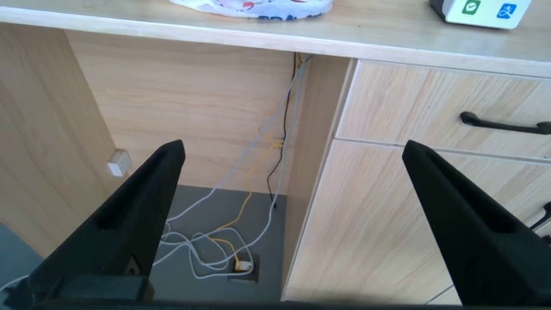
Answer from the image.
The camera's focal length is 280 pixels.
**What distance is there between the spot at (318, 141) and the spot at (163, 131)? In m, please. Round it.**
About 0.81 m

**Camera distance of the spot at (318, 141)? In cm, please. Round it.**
About 54 cm

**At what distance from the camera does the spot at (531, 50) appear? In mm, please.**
About 357 mm

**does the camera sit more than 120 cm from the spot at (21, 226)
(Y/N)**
N

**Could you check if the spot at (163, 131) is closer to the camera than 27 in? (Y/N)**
N

